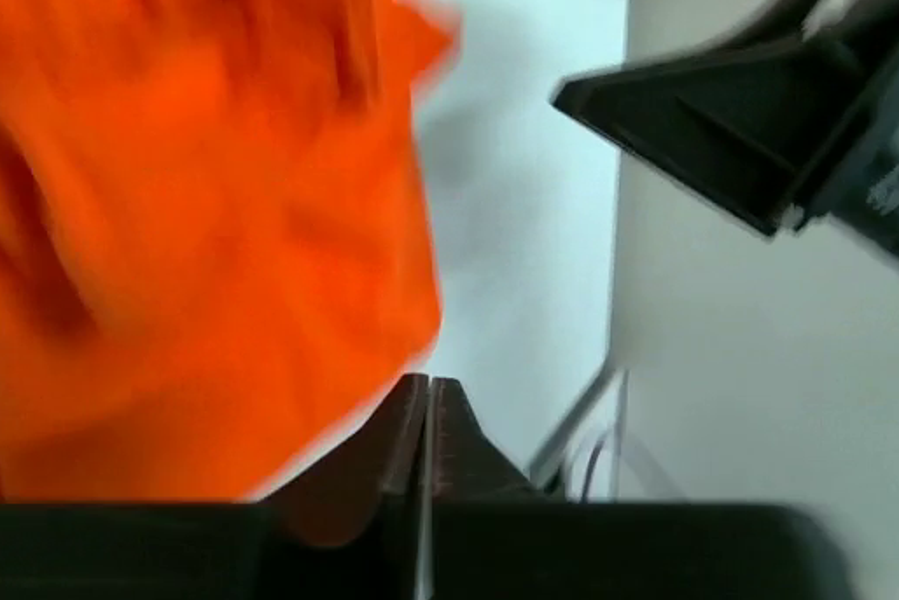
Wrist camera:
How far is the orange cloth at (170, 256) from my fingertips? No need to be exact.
9 cm
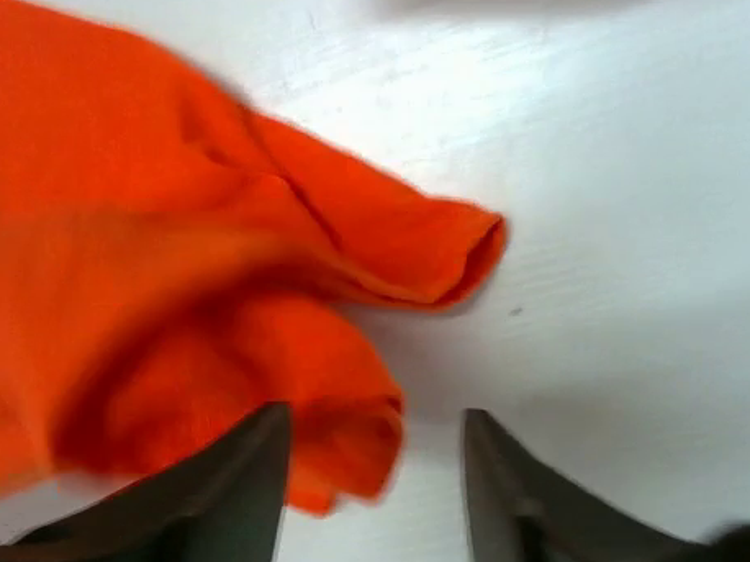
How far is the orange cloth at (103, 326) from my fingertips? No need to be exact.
15 cm
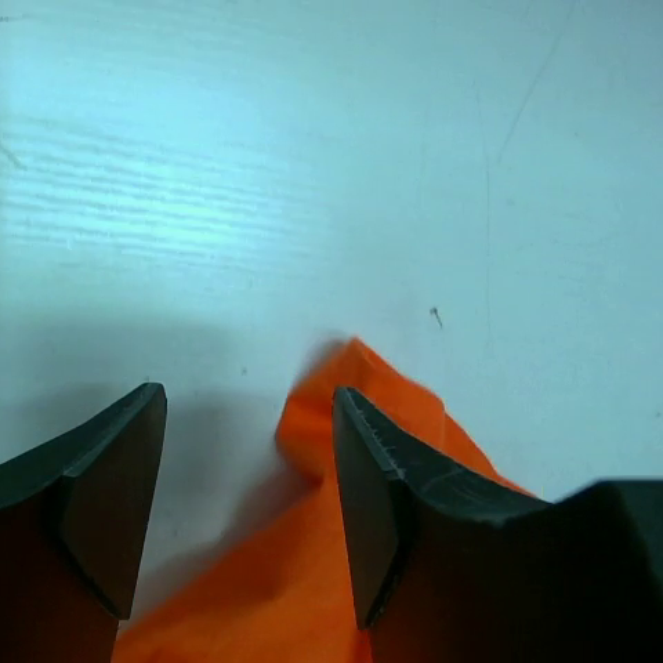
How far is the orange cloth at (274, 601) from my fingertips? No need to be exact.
10 cm
